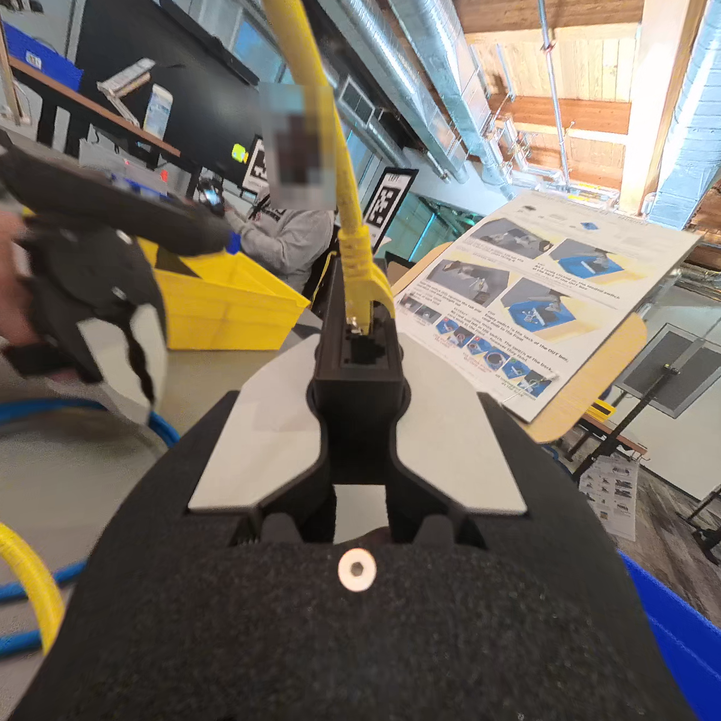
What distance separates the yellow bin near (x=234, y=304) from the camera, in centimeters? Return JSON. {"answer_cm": 39.6}
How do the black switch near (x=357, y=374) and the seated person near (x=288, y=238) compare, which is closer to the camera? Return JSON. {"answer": "black switch"}
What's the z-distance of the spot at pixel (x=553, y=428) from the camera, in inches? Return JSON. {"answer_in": 14.0}
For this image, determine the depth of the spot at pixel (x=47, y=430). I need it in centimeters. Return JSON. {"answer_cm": 21.7}
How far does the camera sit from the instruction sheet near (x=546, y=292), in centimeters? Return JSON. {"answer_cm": 44.4}
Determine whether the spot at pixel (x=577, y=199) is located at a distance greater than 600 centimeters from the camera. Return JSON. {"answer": false}
